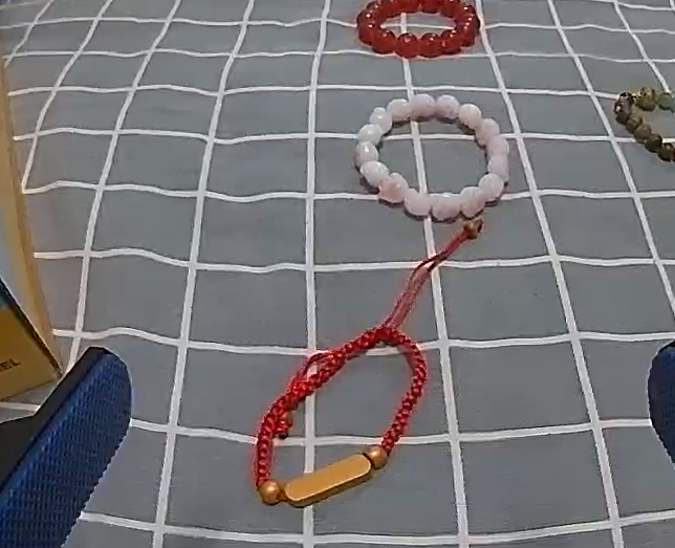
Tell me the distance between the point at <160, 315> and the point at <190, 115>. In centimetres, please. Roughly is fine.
roughly 12 centimetres
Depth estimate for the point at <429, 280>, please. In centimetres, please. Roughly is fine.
roughly 25 centimetres
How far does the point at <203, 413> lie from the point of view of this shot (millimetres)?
roughly 224 millimetres
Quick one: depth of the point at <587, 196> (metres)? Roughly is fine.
roughly 0.27 metres
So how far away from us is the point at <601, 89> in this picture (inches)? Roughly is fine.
roughly 13 inches
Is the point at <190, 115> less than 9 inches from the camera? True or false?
false
